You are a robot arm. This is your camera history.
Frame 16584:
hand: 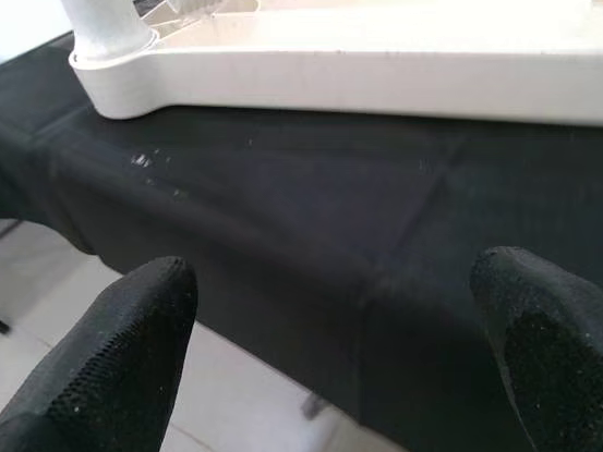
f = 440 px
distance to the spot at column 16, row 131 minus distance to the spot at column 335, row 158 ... 8 centimetres.
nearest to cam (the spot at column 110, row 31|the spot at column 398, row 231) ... The spot at column 398, row 231.
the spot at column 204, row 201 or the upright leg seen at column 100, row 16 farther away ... The upright leg seen at column 100, row 16.
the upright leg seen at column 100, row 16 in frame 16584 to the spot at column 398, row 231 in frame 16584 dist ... 22 centimetres.
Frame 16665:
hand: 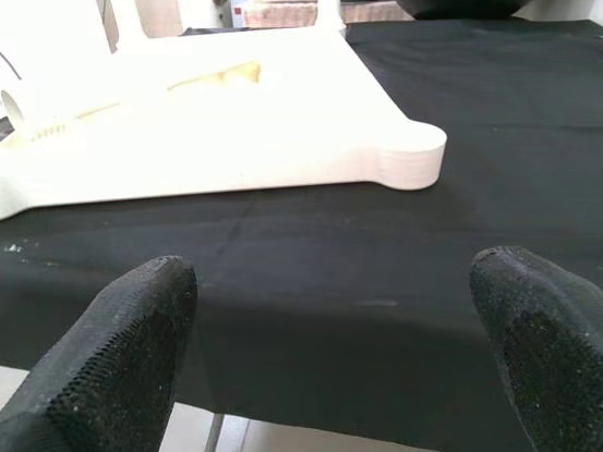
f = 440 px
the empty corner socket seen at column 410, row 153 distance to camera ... 30 centimetres.
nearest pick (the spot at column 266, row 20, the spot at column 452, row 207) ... The spot at column 452, row 207.
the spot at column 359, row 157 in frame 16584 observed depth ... 23 centimetres.
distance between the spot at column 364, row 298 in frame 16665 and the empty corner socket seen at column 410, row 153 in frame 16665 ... 12 centimetres.
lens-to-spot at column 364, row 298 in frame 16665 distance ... 23 centimetres.
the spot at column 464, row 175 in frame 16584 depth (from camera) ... 21 centimetres.
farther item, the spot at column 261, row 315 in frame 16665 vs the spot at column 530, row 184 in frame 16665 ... The spot at column 530, row 184 in frame 16665.
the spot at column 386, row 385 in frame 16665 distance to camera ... 23 centimetres.
